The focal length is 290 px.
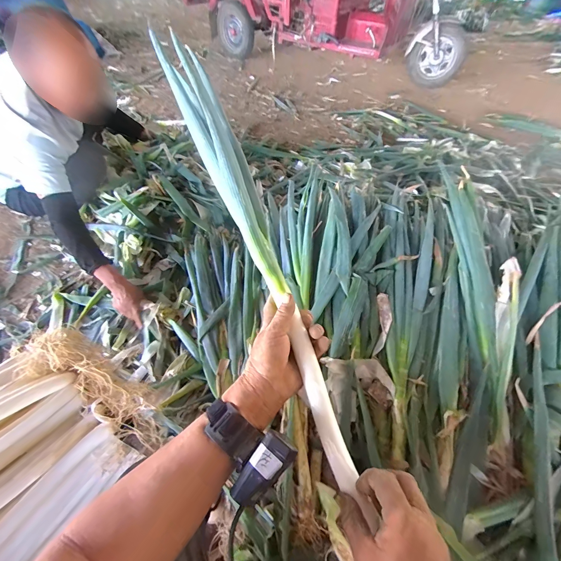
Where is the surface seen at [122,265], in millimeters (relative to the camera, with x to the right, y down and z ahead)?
(-594, -58, 1091)

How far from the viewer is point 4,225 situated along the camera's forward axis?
1.374m

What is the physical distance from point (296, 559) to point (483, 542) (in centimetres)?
36.6

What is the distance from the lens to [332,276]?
773mm

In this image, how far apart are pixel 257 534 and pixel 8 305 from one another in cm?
108.9

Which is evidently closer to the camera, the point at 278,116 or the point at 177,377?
the point at 177,377

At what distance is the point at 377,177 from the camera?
59.91 inches

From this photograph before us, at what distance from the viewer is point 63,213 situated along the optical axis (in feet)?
3.288

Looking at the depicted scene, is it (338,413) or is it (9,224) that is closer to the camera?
(338,413)

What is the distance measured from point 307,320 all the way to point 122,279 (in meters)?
0.785

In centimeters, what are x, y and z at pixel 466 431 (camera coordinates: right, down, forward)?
(40.6, 33.0, 63.3)

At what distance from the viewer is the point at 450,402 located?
25.41 inches

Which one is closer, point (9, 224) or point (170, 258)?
point (170, 258)

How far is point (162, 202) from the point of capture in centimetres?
118.1

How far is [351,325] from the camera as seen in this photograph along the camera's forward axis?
0.710 meters

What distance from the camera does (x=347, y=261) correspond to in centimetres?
76.6

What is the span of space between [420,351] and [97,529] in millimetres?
673

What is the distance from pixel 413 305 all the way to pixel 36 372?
789mm

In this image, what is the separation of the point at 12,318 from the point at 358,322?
113.9 centimetres

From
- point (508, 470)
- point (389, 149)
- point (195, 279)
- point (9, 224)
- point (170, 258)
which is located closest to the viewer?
point (508, 470)

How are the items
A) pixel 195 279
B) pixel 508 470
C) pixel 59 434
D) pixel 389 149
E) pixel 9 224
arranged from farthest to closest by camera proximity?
pixel 389 149, pixel 9 224, pixel 195 279, pixel 508 470, pixel 59 434

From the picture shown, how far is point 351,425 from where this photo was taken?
65.4cm

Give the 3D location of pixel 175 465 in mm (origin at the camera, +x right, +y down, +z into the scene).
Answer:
(-99, 175, 273)
